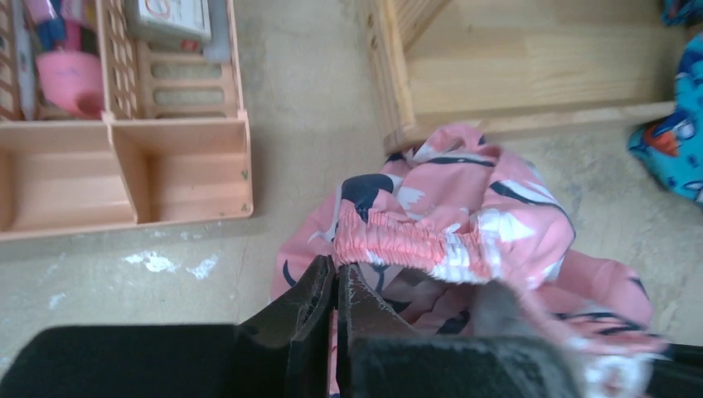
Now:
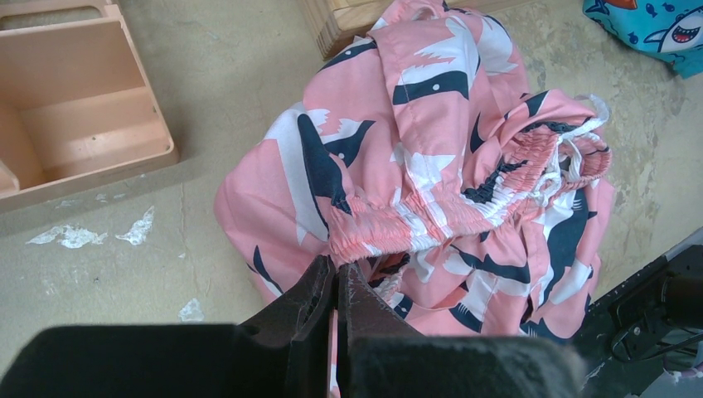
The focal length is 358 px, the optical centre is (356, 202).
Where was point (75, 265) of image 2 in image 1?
[150, 286]
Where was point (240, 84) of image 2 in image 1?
[313, 163]
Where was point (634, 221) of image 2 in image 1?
hidden
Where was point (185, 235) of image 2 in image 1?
[239, 280]
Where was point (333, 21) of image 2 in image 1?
[401, 131]
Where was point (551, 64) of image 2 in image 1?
[588, 190]
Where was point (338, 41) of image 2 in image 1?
[400, 147]
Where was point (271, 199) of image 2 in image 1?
hidden
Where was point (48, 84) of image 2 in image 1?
[176, 146]
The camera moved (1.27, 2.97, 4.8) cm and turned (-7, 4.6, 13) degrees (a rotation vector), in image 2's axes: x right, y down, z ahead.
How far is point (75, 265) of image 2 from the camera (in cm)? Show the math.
Same point in image 1: (150, 286)
Lens distortion: small
With the camera's turn undone = (150, 286) rotated by (7, -4.6, -13) degrees = (137, 292)
Shift in x = 137 - 75 = 62 px
Pixels from centre = 137 - 356 = -219 px
Depth = (focal length × move right - pixels from centre × move ahead) / shift = (358 × 1.27 - (-219) × 4.8) / 62 = (454.66 - (-1051.2)) / 62 = 1505.86 / 62 = 24.3 cm
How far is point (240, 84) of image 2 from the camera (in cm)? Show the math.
Same point in image 1: (313, 163)
Lens distortion: small
With the camera's turn undone = (313, 163) rotated by (7, -4.6, -13) degrees = (270, 132)
Shift in y = 132 - 84 = 48 px
Pixels from centre = 132 - 202 = -70 px
Depth = (focal length × move down - pixels from centre × move ahead) / shift = (358 × 2.97 - (-70) × 4.8) / 48 = (1063.26 - (-336)) / 48 = 1399.26 / 48 = 29.2 cm
